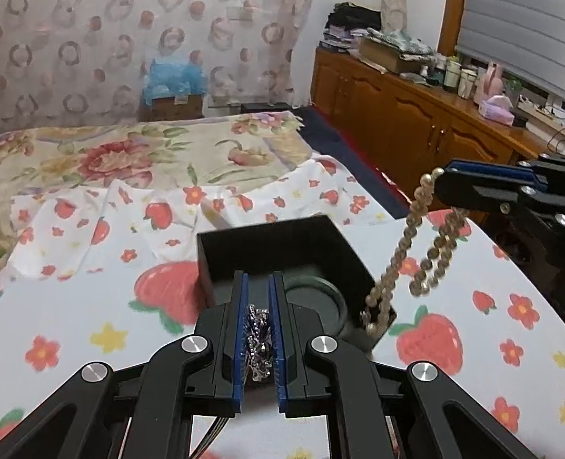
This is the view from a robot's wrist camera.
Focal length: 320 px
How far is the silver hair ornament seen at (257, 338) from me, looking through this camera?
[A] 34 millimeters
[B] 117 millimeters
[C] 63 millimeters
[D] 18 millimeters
[B] 117 millimeters
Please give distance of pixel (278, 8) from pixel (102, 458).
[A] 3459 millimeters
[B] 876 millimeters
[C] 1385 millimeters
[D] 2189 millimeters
[D] 2189 millimeters
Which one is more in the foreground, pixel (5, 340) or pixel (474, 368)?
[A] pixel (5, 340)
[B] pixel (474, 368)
[A] pixel (5, 340)
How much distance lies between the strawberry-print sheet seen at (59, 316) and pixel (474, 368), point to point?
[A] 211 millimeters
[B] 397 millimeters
[B] 397 millimeters
